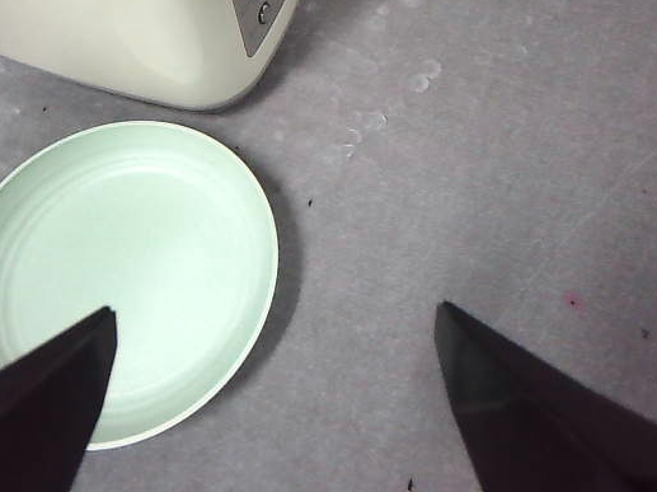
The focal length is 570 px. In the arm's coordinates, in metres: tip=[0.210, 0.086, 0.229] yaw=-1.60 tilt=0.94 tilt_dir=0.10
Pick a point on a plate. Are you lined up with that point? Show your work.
Plate: pixel (112, 277)
Spot straight below the gripper: (344, 453)
Error right in the picture: about -0.138 m
Error up in the picture: about 0.100 m
Picture right, in the arm's axes = (cos(yaw), sin(yaw)) = (cos(-1.60), sin(-1.60)) = (-0.029, -1.000)
Picture up, in the arm's axes = (-sin(yaw), cos(yaw)) = (1.000, -0.029)
Move = error right * picture right + error up * picture up = -0.138 * (-0.029, -1.000) + 0.100 * (1.000, -0.029) = (0.104, 0.135) m
Target = tip + move = (0.210, 0.086) + (0.104, 0.135) = (0.314, 0.221) m
Length of the move = sqrt(0.104^2 + 0.135^2) = 0.170 m
Lined up (within 0.02 m)? 0.170 >= 0.02, so no
